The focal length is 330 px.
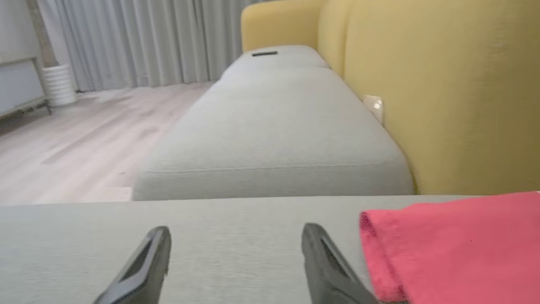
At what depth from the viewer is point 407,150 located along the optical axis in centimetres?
69.2

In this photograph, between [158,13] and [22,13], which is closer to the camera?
[22,13]

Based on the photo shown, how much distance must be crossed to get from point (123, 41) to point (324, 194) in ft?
12.532

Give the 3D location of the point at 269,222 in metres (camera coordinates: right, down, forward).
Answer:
(-0.001, 0.078, 0.359)

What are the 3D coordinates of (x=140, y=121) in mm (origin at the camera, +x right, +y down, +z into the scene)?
(-952, -230, 2377)

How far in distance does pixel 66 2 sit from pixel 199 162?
397.1cm

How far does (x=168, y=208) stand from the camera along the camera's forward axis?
1.332ft

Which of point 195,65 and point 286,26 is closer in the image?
point 286,26

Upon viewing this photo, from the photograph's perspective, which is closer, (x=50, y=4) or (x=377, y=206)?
(x=377, y=206)

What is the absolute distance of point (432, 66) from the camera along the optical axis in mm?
621

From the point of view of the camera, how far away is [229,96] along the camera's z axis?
3.470 feet

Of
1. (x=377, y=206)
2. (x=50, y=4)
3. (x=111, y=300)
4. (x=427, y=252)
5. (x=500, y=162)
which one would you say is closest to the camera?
(x=111, y=300)

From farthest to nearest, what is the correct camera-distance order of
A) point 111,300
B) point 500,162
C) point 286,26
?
point 286,26
point 500,162
point 111,300

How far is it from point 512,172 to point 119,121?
2.426 metres

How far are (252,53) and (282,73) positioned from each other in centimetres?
92.6

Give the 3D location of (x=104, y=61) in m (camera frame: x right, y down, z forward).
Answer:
(-1.923, -1.055, 3.810)

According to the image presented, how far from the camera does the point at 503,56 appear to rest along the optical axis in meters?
0.482

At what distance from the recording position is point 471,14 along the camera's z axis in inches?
20.39

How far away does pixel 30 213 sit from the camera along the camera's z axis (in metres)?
0.412

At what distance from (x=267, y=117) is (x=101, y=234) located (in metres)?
0.533

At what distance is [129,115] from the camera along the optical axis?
2.608 metres

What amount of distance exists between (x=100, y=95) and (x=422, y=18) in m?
3.644

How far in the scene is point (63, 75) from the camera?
3.087 metres
